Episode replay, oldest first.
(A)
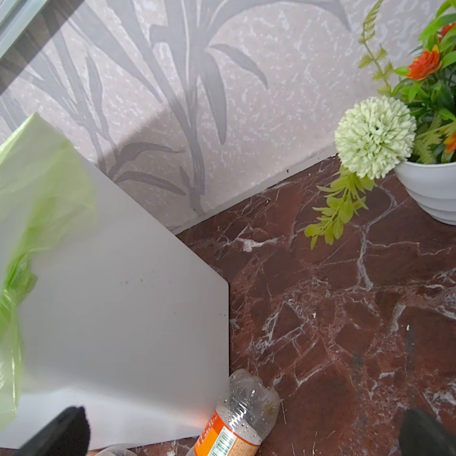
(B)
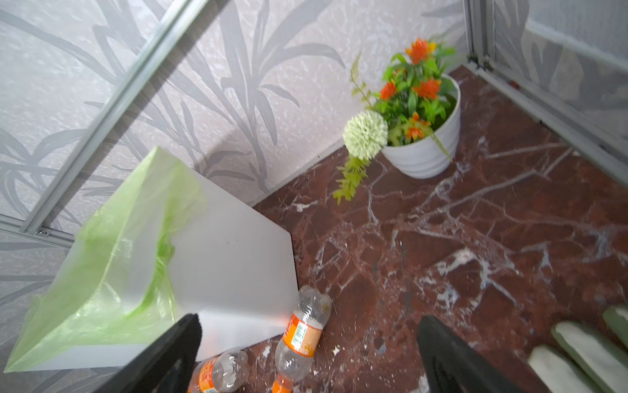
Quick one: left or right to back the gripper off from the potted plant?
left
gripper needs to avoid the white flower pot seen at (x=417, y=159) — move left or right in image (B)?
left
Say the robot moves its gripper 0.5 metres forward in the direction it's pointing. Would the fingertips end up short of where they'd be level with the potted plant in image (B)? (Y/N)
N
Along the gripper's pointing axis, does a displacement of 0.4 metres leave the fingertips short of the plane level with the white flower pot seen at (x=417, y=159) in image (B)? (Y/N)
N
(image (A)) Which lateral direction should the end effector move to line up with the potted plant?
right
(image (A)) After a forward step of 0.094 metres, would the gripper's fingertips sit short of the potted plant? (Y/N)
Y
